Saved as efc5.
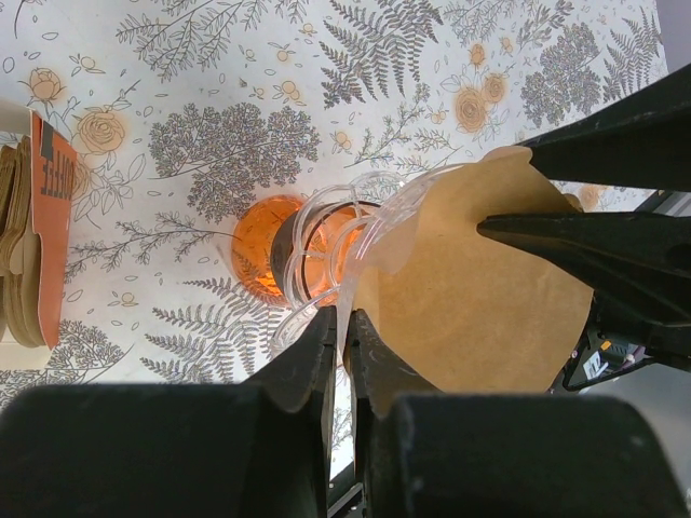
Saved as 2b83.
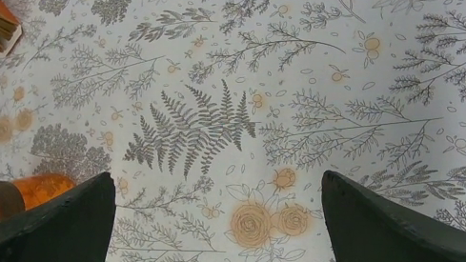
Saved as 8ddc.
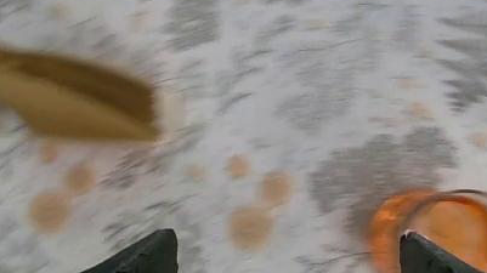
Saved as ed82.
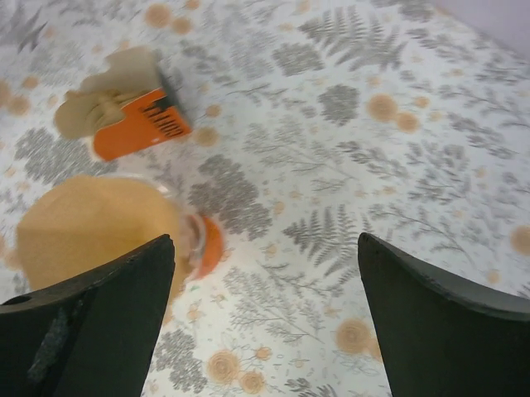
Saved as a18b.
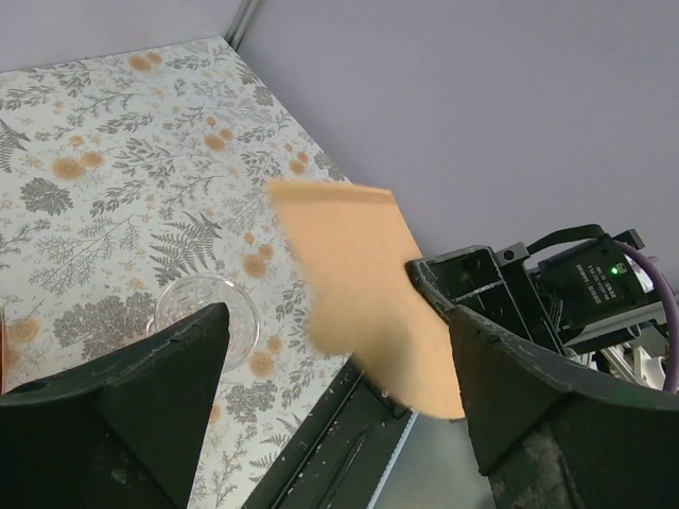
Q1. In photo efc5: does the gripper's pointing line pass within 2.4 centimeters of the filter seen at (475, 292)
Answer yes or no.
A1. no

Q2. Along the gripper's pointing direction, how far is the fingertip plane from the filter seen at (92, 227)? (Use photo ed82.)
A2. roughly 4.5 centimeters

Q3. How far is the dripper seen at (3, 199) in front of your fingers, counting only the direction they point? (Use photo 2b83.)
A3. roughly 9.9 centimeters

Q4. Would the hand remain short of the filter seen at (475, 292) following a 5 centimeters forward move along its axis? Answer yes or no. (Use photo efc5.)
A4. no

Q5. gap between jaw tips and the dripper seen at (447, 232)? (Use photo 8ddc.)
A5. roughly 28.6 centimeters

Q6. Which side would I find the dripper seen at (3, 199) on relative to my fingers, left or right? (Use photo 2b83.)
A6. left

